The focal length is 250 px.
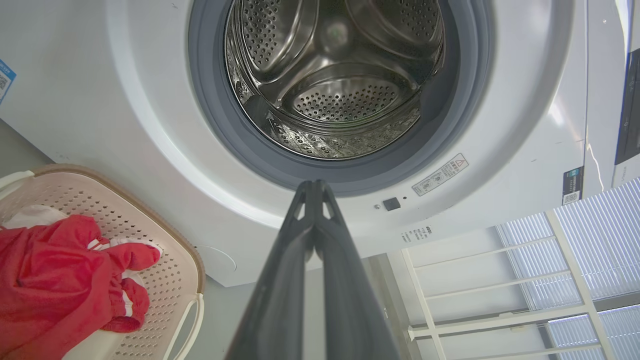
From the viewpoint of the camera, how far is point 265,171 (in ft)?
1.234

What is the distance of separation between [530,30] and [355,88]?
488mm

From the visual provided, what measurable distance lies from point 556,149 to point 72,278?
2.015 ft

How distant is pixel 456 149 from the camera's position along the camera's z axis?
1.055 feet

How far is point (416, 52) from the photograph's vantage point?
24.00 inches

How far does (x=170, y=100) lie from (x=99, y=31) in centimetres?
9.9

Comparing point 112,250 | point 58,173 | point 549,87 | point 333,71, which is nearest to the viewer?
point 549,87

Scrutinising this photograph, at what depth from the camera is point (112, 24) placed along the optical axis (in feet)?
0.841

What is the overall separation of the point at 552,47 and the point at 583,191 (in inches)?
8.63

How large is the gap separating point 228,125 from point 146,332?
370mm

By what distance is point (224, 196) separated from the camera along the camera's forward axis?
403 millimetres

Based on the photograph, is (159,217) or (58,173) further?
(159,217)

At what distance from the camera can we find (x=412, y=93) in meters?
0.682

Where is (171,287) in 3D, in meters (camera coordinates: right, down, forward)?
(-0.263, 0.205, 0.429)

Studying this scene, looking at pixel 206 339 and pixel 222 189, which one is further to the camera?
pixel 206 339

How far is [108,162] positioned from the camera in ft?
1.224

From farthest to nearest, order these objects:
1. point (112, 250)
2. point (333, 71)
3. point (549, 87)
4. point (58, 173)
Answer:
point (333, 71)
point (112, 250)
point (58, 173)
point (549, 87)

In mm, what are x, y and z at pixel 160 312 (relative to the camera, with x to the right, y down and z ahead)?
(-273, 241, 410)

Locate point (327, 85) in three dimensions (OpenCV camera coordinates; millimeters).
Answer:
(24, -248, 699)

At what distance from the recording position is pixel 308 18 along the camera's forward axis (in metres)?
0.598

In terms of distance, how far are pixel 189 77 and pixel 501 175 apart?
418mm

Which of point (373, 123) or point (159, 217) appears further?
point (373, 123)

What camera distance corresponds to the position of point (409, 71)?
647mm
